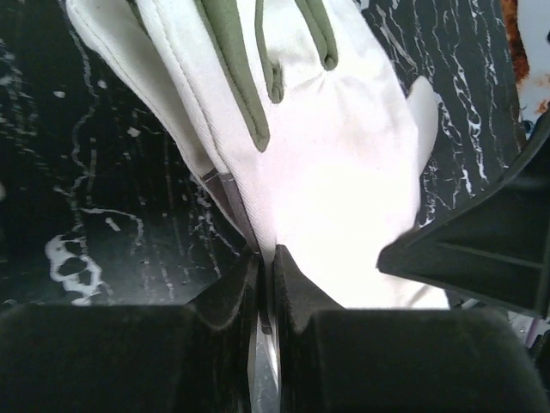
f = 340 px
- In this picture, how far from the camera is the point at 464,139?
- 40.1 centimetres.
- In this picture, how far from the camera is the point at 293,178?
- 17.1 centimetres.
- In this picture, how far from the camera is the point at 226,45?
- 12.5 centimetres.
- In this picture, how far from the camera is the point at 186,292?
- 24.6 centimetres.
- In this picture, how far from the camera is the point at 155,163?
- 23.9 centimetres.
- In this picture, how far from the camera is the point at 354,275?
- 19.8 centimetres.
